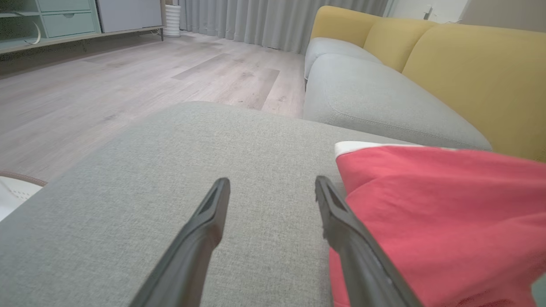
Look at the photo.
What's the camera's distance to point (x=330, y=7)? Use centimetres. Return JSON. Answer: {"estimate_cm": 255.7}
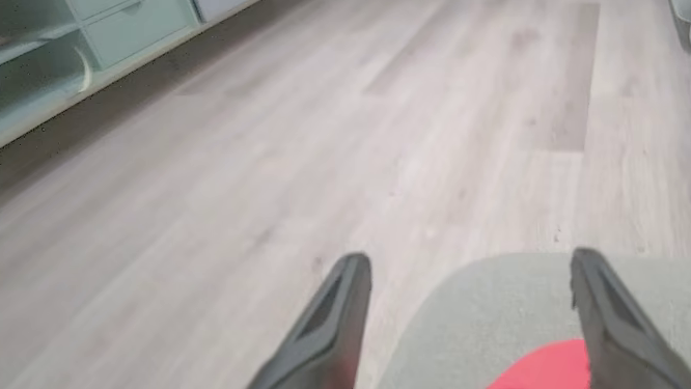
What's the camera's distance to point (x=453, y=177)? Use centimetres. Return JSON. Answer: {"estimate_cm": 118.8}
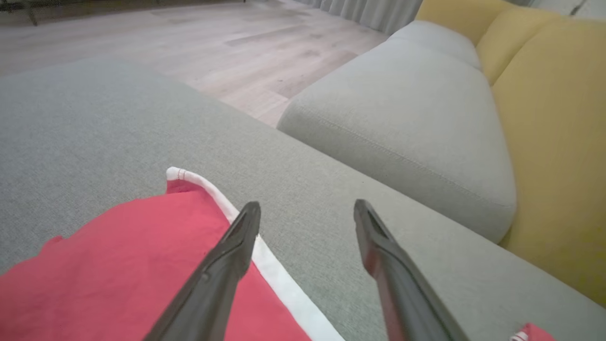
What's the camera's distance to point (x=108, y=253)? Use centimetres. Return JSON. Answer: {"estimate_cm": 15.2}
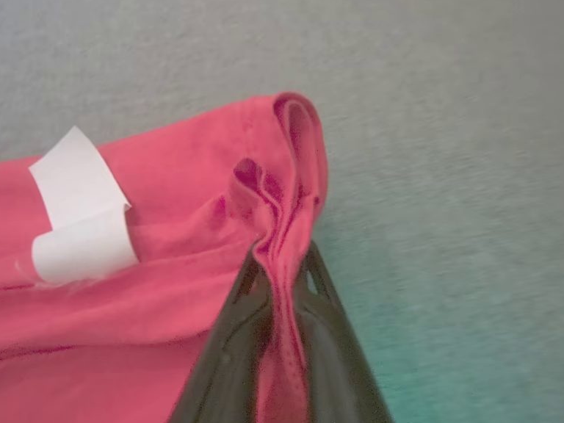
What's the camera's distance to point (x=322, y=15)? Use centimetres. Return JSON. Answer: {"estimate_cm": 19.9}
